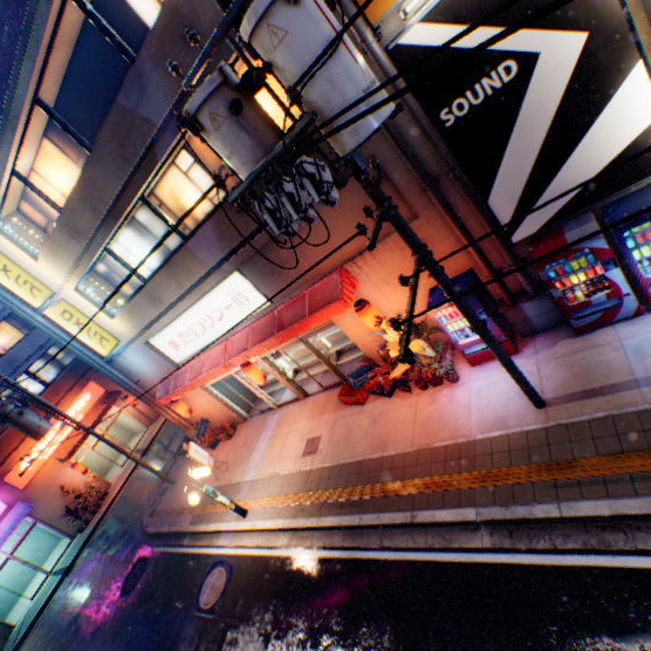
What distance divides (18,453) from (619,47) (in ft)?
93.9

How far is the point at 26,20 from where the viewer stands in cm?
740

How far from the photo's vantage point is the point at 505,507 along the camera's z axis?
662 centimetres

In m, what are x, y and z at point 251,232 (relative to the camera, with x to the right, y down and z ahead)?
(-1.90, -2.35, 9.47)

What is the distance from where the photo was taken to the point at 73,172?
10.9m

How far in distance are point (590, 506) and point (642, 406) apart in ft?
6.19

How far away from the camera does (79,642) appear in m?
13.6

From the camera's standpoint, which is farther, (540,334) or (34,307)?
(34,307)

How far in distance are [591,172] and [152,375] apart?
51.7 feet

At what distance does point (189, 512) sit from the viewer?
14.2 m

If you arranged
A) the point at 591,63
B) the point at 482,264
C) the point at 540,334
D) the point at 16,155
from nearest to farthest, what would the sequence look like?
the point at 591,63 < the point at 482,264 < the point at 540,334 < the point at 16,155

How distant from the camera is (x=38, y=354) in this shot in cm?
2301

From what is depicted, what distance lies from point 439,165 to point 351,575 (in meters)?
8.58

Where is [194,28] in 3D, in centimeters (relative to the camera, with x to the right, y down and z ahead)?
(-238, -538, 677)

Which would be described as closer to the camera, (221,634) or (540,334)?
(540,334)

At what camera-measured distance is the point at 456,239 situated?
8.21 meters

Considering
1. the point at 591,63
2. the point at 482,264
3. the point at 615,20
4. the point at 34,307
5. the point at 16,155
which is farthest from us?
the point at 34,307

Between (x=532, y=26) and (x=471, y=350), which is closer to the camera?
(x=532, y=26)

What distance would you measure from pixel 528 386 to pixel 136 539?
682 inches

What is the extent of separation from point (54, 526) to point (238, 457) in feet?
49.3

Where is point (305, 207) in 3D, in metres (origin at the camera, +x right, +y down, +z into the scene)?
(-0.21, -1.20, 3.84)

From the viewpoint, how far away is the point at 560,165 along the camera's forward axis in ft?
21.7

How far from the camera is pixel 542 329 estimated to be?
867cm
